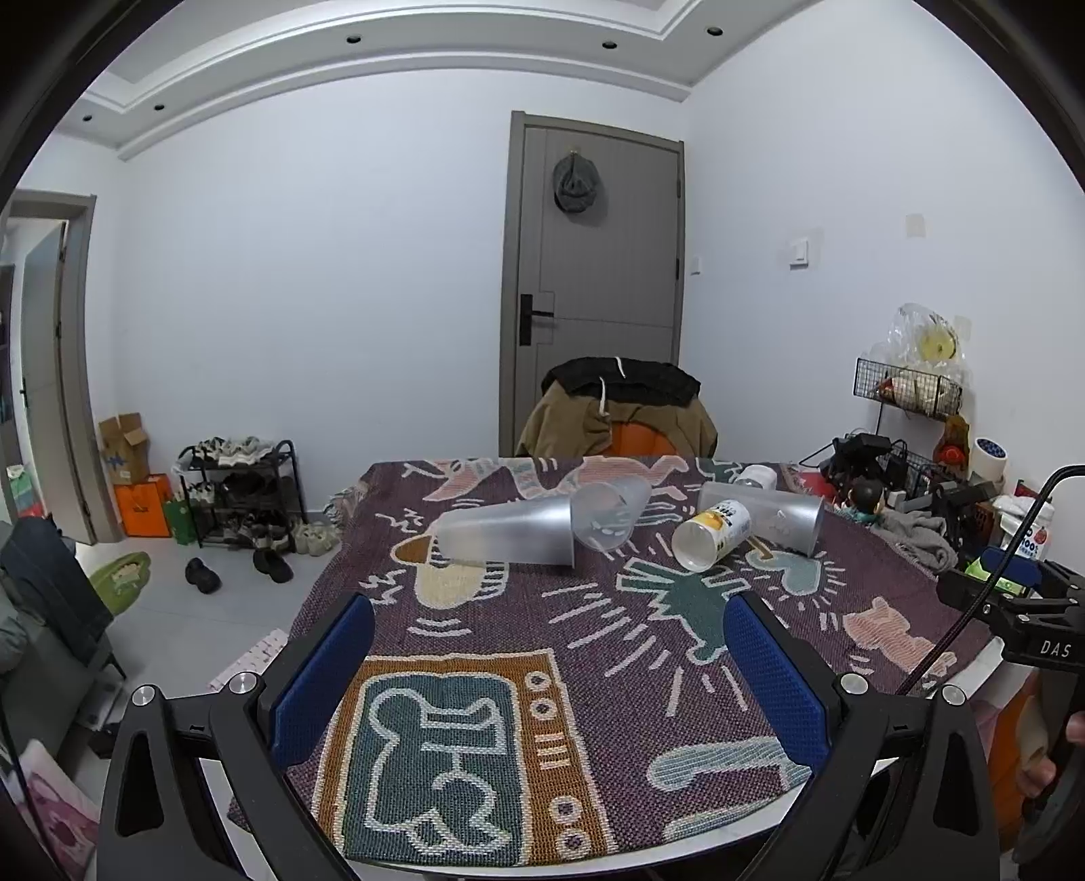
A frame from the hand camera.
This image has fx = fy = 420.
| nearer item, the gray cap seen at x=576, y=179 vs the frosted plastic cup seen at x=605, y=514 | the frosted plastic cup |
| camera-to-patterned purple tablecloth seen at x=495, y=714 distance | 27.3 cm |
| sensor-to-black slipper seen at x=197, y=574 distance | 130.4 cm |
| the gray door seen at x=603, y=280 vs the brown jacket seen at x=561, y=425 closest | the brown jacket |
